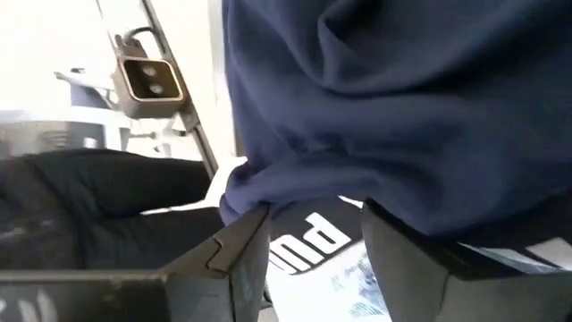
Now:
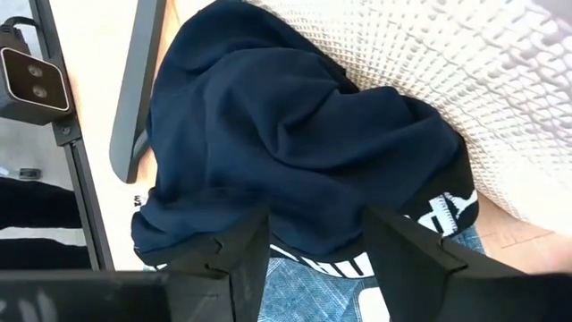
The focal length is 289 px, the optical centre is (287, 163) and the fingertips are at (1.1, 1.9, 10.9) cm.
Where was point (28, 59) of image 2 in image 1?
[142, 63]
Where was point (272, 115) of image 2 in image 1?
[306, 11]
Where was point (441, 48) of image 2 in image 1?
out of view
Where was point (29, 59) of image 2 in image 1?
[143, 62]
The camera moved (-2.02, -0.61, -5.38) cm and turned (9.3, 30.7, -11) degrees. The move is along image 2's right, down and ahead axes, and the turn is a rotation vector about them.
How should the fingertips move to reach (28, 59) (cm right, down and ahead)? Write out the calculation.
Same point in image 1: (142, 63)
Lens distortion: small
With the camera's turn undone = (142, 63) rotated by (-9.3, -30.7, 11) degrees = (-98, 15)
Parallax in x = -98 - 28 = -126 px
Pixels from centre = -98 - 287 = -385 px
Depth = (focal length * move right - pixels from centre * move ahead) / parallax = (289 * (-2.02) - (-385) * (-5.38)) / (-126) = (-583.78 - 2071.3) / (-126) = -2655.08 / (-126) = 21.1 cm
Right of the camera ~ -19.2 cm
Down from the camera ~ -7.6 cm
Offset = (right, down, depth) - fingertips = (-19.2, -7.6, 21.1) - (1.1, 1.9, 10.9) = (-20.3, -9.5, 10.2) cm
If I closed now, would that point be between the fingertips? no
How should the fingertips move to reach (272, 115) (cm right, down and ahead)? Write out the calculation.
Same point in image 1: (306, 11)
Lens distortion: small
With the camera's turn undone = (306, 11) rotated by (-9.3, -30.7, 11) degrees = (172, 48)
Parallax in x = 172 - 272 = -100 px
Pixels from centre = 172 - 287 = -115 px
Depth = (focal length * move right - pixels from centre * move ahead) / parallax = (289 * (-2.02) - (-115) * (-5.38)) / (-100) = (-583.78 - 618.7) / (-100) = -1202.48 / (-100) = 12.0 cm
Right of the camera = (x - centre x) * depth / focal length = (272 - 287) * 12.0 / 289 = -0.6 cm
Down from the camera = (y - centre y) * depth / focal length = (115 - 163) * 12.0 / 289 = -2.0 cm
Offset = (right, down, depth) - fingertips = (-0.6, -2.0, 12.0) - (1.1, 1.9, 10.9) = (-1.7, -3.9, 1.1) cm
If I closed now, would that point be between the fingertips? no
